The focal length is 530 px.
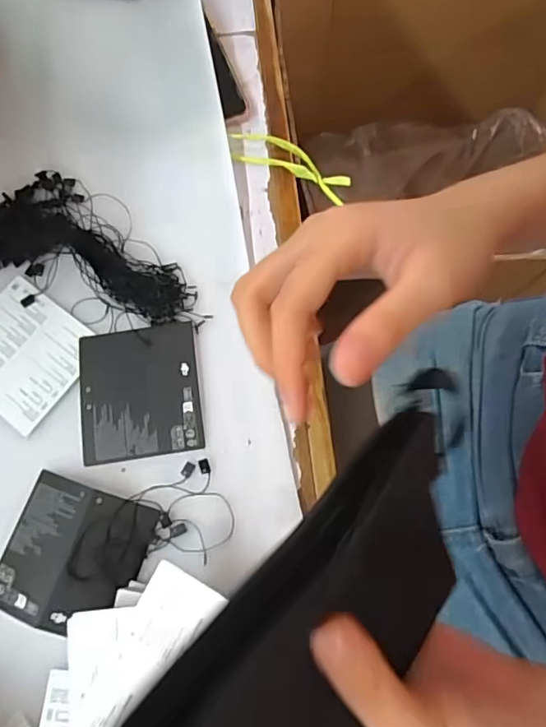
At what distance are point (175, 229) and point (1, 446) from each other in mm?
214

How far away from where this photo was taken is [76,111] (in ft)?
1.53

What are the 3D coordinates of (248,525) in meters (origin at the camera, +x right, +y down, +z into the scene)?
(-0.017, 0.109, 0.378)

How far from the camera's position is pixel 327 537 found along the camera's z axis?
184mm

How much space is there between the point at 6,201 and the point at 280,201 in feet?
0.78

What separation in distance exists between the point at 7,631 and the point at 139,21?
1.668ft

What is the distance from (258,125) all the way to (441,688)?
1.429 feet

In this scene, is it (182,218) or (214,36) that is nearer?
(182,218)

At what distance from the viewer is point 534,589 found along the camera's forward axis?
0.37 metres

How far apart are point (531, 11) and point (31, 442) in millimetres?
1147

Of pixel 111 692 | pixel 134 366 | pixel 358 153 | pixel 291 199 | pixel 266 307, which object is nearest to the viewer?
pixel 266 307

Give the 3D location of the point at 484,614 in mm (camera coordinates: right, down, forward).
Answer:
(157, 184, 412)

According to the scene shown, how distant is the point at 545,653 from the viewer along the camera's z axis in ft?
1.24

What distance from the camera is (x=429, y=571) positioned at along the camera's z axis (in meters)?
0.24

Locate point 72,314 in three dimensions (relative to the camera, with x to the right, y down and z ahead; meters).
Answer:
(-0.162, -0.042, 0.426)

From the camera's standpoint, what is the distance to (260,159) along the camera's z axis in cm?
46.1

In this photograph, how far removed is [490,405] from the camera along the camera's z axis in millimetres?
419

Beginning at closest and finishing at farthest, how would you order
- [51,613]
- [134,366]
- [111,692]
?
[111,692]
[51,613]
[134,366]

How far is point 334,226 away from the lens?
21.5cm

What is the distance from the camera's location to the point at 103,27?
47.9cm

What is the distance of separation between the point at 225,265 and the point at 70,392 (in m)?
0.16

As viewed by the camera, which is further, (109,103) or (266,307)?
(109,103)

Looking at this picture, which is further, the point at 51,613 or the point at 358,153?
the point at 358,153
